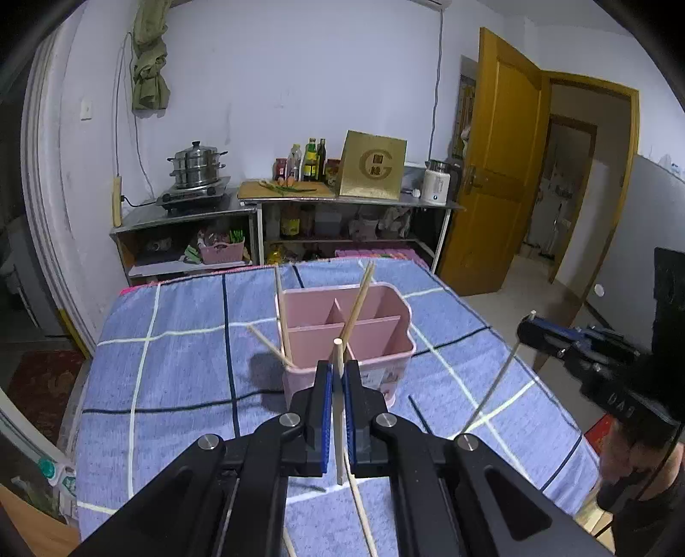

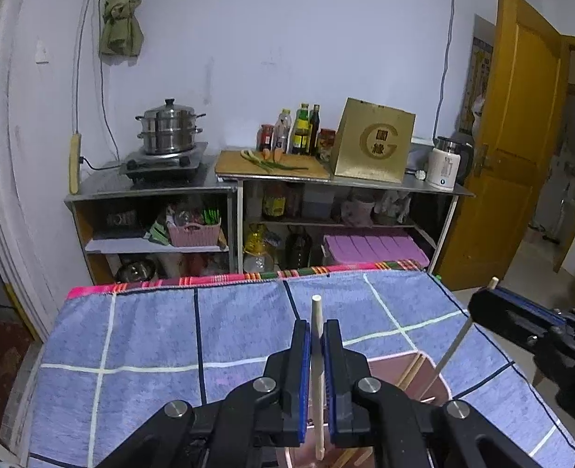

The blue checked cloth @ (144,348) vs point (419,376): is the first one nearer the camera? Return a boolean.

False

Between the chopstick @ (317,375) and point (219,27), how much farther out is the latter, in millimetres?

1005 mm

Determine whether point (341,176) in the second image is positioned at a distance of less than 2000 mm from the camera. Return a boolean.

True

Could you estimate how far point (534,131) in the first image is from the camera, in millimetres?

1170 mm

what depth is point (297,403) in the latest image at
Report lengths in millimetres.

72 mm

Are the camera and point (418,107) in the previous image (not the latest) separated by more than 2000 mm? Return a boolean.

False

